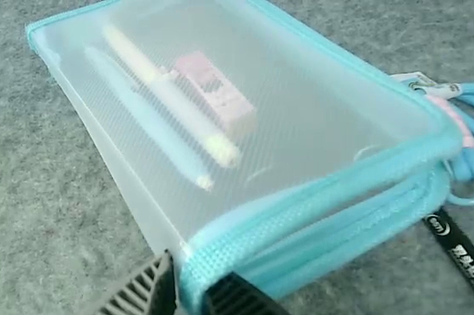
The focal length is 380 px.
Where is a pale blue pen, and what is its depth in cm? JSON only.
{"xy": [181, 155], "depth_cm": 17.9}
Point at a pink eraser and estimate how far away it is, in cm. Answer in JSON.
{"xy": [215, 93], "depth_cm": 19.8}
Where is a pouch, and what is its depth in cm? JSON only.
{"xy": [266, 156], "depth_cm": 17.4}
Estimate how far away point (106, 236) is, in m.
0.189
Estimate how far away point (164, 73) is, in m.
0.210
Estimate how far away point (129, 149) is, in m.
0.185
